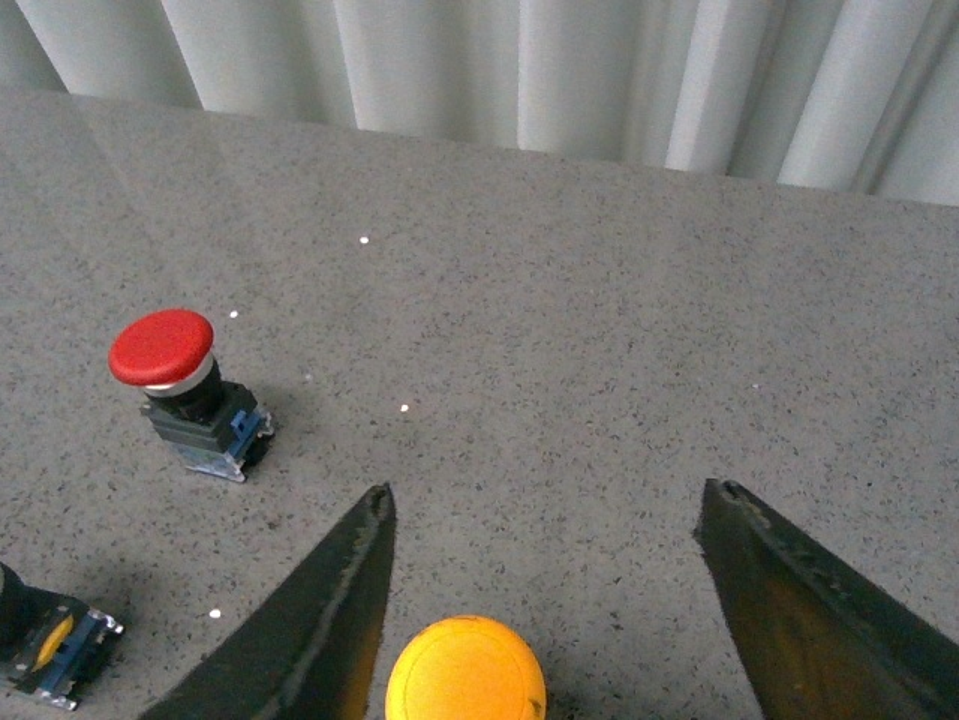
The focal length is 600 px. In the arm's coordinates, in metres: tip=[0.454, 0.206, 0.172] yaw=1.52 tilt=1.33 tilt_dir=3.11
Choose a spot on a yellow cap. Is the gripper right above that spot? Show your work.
Yellow cap: pixel (468, 668)
Where the gripper would land: (530, 654)
Offset right in the image ≈ -0.016 m
Offset up in the image ≈ -0.003 m
Image right, in the arm's axes = (cos(yaw), sin(yaw)) = (cos(1.52), sin(1.52)) = (0.051, 0.999)
Image up, in the arm's axes = (-sin(yaw), cos(yaw)) = (-0.999, 0.051)
Move = offset right · image right + offset up · image up = -0.016 · (0.051, 0.999) + (-0.003) · (-0.999, 0.051) = (0.002, -0.016) m
Target = tip + move = (0.454, 0.206) + (0.002, -0.016) = (0.456, 0.190) m
Distance to move = √(0.002² + (-0.016)²) = 0.016 m
Lined up (within 0.02 m)? 0.016 < 0.02, so yes
